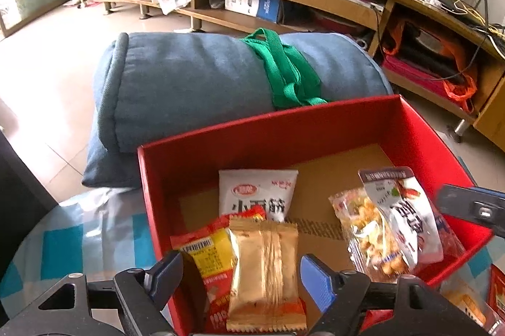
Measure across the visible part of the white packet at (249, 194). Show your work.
True span ≈ 6.3 cm
Edge pixels: (219, 194), (292, 196)
Apparent span = sqrt((292 - 219)^2 + (196 - 194)^2) = 73 px
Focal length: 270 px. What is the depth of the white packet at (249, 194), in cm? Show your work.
Depth = focal length * true span / apparent span = 270 * 6.3 / 73 = 23.3 cm
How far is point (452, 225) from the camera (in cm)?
22.3
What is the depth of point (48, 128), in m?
0.702
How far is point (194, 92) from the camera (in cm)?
22.9
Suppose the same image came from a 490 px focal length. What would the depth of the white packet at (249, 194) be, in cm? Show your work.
Depth = focal length * true span / apparent span = 490 * 6.3 / 73 = 42.3 cm
